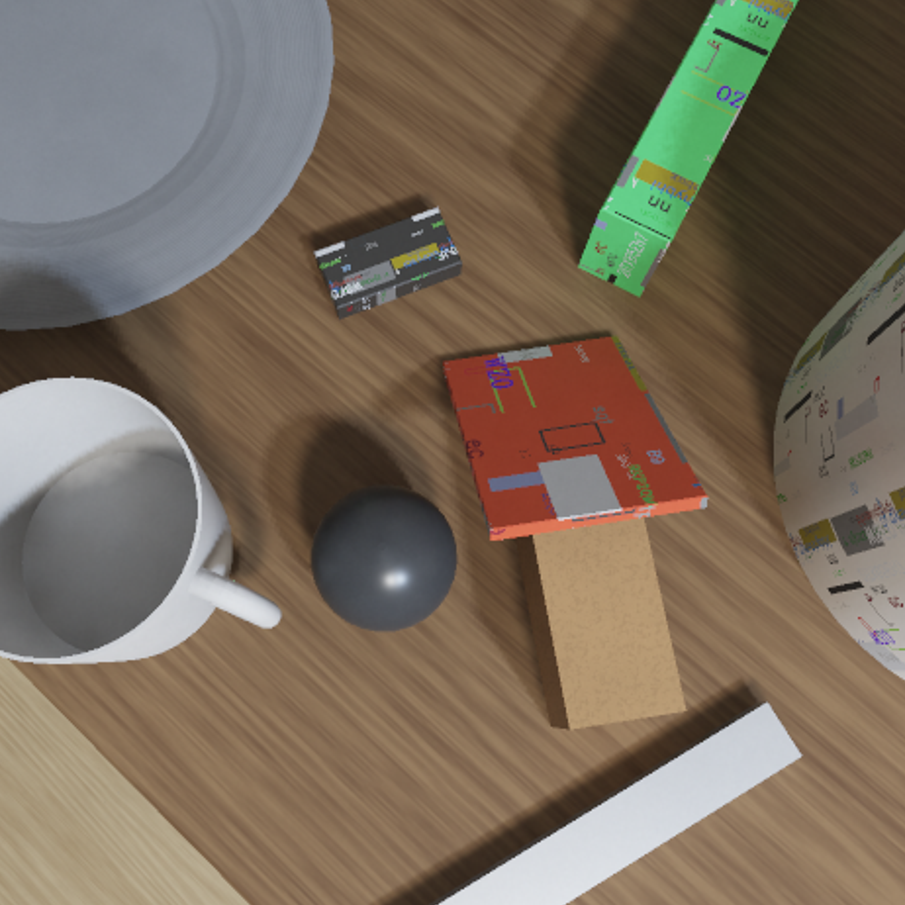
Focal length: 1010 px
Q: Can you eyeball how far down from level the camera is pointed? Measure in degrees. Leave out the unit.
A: 76
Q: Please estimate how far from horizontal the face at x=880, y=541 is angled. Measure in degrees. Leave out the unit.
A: 88
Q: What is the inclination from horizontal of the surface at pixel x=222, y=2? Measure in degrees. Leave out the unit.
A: 17
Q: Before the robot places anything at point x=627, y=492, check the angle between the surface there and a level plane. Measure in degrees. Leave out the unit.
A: 38
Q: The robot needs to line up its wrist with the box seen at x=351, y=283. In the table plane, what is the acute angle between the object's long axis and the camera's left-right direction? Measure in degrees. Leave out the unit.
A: 22
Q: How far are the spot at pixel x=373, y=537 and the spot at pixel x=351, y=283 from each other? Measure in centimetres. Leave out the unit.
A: 12.6
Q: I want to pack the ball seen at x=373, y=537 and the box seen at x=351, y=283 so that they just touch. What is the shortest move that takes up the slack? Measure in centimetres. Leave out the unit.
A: 8.4
